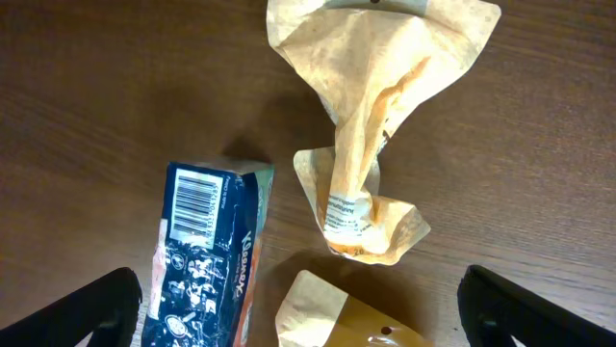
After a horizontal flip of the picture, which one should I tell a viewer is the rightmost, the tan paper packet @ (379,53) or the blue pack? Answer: the blue pack
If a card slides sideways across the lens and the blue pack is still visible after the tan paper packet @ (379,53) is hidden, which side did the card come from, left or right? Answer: right
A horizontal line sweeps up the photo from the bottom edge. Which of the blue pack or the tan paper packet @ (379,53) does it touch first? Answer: the blue pack
